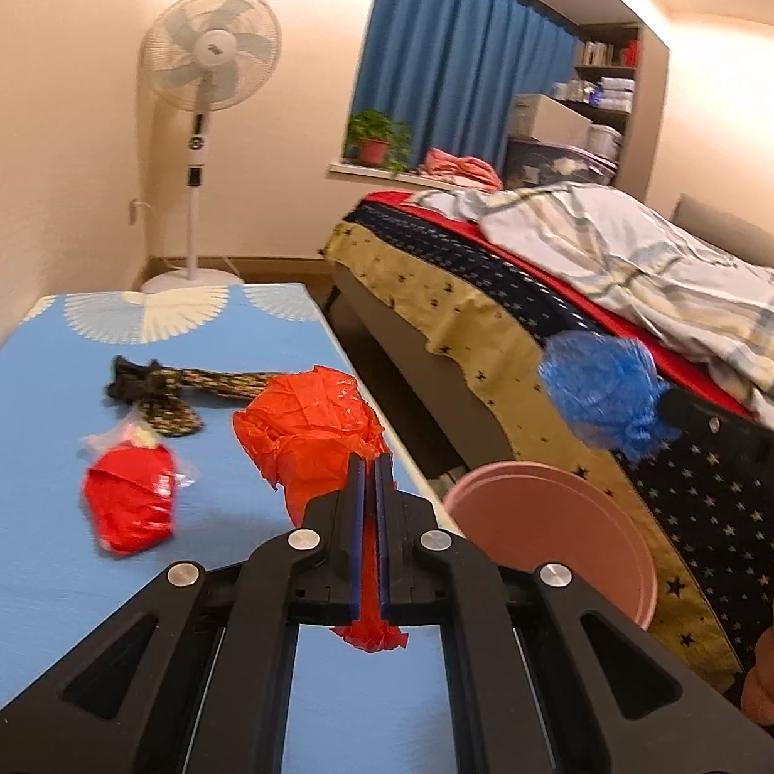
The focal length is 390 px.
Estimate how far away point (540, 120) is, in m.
1.86
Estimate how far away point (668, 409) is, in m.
0.15
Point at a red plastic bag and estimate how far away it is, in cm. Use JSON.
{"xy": [302, 429], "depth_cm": 15.0}
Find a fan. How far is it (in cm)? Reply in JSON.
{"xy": [187, 61], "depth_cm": 76.3}
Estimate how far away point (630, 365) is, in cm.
17.1
